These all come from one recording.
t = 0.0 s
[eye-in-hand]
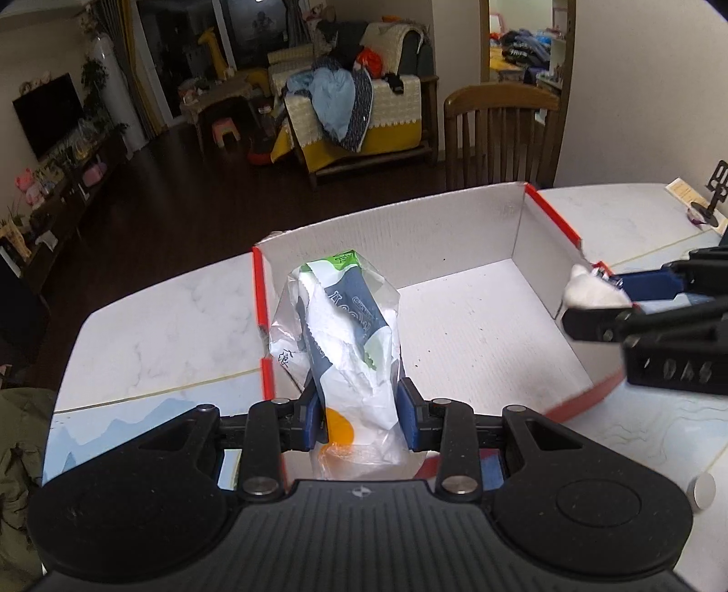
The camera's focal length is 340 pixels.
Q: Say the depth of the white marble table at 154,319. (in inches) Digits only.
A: 15.8
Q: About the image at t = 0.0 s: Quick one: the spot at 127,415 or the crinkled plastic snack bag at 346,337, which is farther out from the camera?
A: spot at 127,415
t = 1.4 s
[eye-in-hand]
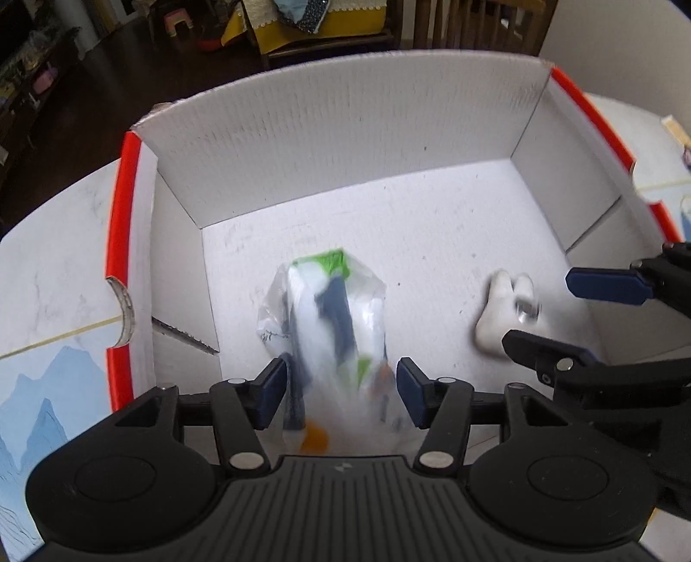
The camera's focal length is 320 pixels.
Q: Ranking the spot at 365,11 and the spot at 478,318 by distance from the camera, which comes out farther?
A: spot at 365,11
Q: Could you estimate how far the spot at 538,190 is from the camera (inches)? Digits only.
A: 8.9
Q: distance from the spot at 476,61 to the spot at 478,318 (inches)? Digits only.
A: 6.4
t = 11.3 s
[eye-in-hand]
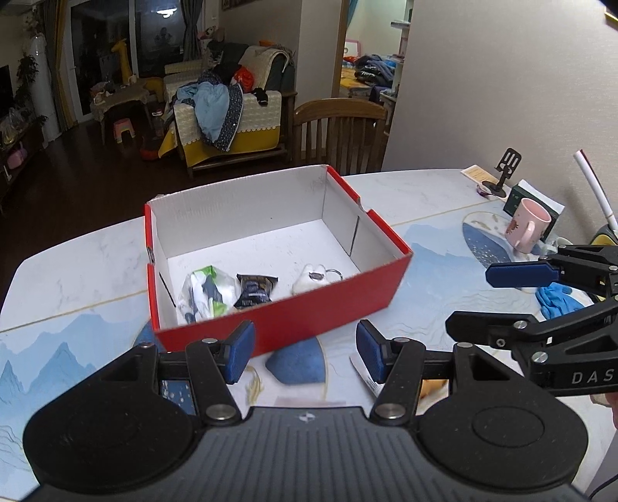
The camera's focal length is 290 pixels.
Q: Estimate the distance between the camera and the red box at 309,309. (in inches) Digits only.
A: 11.3
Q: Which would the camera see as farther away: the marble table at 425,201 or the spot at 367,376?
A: marble table at 425,201
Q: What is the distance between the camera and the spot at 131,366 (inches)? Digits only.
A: 3.0
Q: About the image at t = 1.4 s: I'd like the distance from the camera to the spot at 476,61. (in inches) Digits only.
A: 5.9
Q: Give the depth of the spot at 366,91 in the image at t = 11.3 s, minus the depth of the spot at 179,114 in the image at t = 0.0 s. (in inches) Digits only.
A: -22.9
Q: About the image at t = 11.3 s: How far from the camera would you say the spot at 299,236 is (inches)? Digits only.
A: 18.7
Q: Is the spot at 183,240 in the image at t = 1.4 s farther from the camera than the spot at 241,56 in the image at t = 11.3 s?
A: no
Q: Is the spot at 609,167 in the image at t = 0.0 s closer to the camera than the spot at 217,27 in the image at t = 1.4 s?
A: yes
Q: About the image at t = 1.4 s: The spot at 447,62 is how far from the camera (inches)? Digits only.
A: 5.9
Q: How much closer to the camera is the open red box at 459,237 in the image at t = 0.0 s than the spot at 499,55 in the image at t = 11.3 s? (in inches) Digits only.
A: 8.7
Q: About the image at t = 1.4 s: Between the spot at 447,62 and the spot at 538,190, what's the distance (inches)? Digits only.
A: 5.4
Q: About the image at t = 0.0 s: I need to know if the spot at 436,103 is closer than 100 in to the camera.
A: yes
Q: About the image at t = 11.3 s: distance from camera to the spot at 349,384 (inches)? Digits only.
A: 12.1
